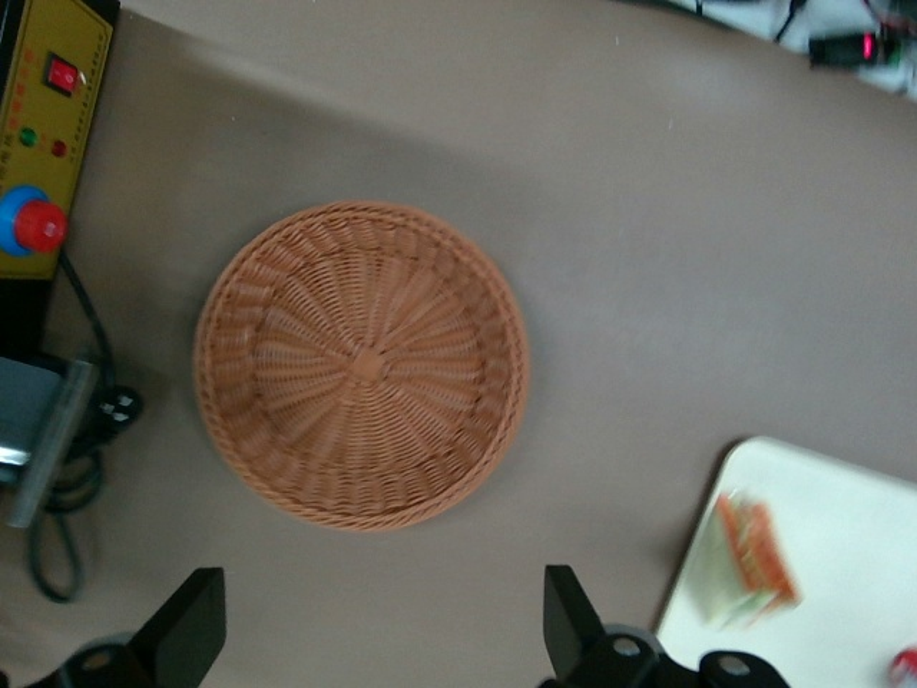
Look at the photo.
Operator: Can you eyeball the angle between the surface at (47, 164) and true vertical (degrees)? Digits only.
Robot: 1
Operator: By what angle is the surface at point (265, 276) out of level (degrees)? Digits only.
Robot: 53
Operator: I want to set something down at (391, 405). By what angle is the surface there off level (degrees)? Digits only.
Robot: 2
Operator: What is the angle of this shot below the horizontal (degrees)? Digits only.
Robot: 84
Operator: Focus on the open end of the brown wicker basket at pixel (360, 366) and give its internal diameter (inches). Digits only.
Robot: 10.8
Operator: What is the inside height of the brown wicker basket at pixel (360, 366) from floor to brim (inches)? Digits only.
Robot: 1.6
